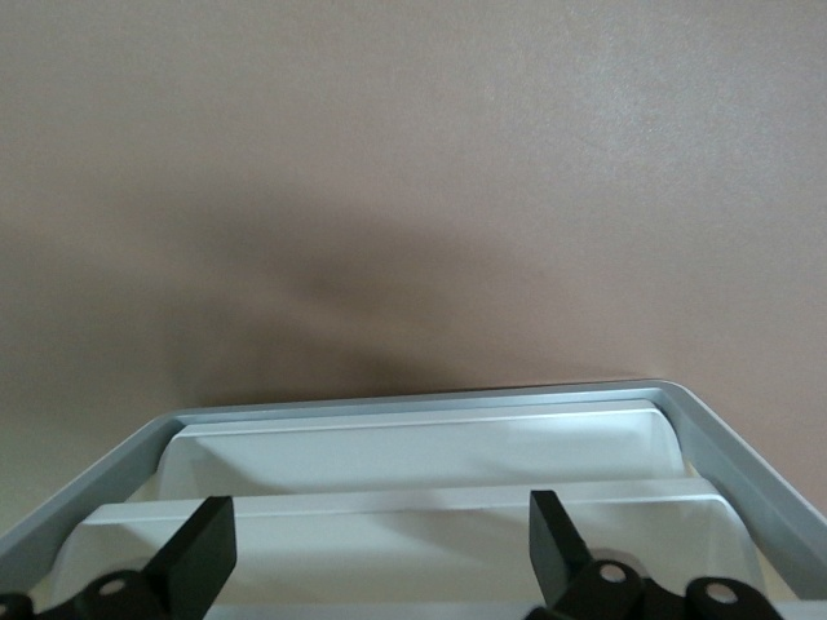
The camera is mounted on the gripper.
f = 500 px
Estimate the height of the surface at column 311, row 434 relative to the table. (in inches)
1.0in
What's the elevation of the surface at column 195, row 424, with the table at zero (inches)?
0.7in
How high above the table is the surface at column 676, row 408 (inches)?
1.1in
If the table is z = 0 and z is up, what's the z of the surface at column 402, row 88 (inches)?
0.0in
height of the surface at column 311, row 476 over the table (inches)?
1.2in
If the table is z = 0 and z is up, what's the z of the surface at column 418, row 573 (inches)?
3.8in
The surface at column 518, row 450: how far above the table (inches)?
1.0in
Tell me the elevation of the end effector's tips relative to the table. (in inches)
4.4in
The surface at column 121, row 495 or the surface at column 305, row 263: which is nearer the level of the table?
the surface at column 305, row 263
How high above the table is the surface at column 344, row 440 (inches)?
1.1in
